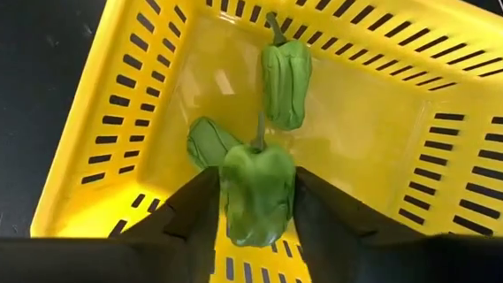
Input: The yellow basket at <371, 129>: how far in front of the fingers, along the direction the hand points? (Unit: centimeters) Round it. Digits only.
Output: 3
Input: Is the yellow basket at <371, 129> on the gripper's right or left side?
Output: right
